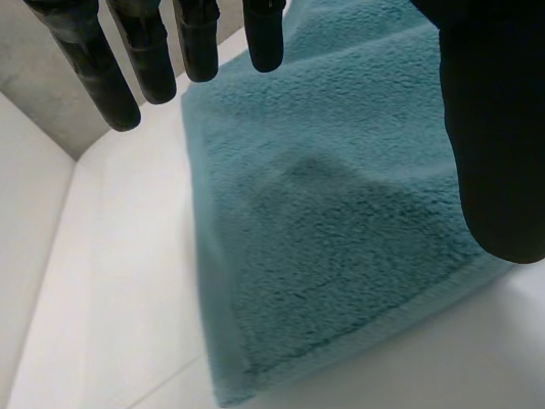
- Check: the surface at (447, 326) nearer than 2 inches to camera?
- No.
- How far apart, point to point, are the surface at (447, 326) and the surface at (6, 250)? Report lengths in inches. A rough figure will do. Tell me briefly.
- approx 14 inches
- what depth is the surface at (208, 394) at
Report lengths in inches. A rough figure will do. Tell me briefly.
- 6 inches from the camera.
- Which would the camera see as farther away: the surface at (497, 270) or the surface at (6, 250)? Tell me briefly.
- That's the surface at (6, 250).
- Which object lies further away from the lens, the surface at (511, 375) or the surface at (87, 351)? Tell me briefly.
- The surface at (87, 351) is further away.
